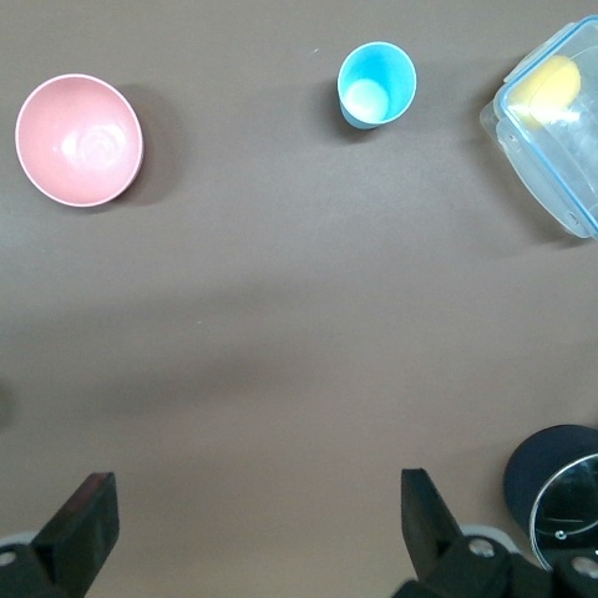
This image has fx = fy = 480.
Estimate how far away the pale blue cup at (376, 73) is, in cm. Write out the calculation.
Actual span ≈ 8.7 cm
Edges: (376, 41), (376, 126)
Apparent span = 126 - 41 = 85 px
Distance = focal length * actual span / apparent span = 480 * 8.7 / 85 = 49.1 cm
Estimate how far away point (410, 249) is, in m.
0.569
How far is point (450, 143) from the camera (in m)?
0.550
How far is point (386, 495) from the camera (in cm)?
61.9
